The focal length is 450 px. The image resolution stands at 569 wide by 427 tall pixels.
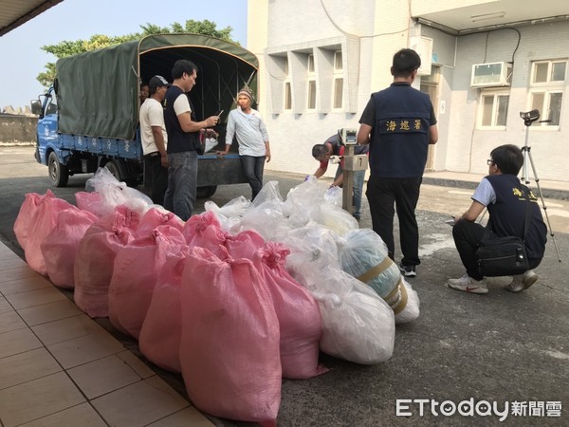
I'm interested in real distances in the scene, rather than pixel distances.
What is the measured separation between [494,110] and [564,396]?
393 inches

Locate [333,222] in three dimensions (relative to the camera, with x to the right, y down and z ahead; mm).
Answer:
(386, 71, 3539)

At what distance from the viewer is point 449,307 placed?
3.32m

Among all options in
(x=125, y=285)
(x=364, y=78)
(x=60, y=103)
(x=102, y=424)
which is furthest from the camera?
(x=364, y=78)

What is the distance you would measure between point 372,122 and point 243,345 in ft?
7.87

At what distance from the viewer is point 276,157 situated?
43.9 feet

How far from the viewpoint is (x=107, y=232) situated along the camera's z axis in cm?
288

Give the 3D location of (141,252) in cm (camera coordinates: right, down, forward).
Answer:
(-81, 22, 253)

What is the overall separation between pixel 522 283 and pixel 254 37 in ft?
37.4

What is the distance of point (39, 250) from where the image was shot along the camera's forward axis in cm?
375

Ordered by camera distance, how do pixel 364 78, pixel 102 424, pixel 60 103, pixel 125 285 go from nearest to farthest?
pixel 102 424 < pixel 125 285 < pixel 60 103 < pixel 364 78

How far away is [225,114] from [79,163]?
3.06 meters

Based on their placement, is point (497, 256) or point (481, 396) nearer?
point (481, 396)

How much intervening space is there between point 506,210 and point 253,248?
2.02 m

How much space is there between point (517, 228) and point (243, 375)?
249cm

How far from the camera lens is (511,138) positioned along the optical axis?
10492 millimetres

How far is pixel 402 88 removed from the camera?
3.62 metres

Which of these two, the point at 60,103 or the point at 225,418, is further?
the point at 60,103

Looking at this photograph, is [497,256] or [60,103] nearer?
[497,256]

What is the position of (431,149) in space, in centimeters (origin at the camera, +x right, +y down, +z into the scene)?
(378, -164, 1149)

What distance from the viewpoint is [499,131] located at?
1071cm

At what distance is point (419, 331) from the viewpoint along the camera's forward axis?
2924 mm

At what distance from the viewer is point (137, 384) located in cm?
225
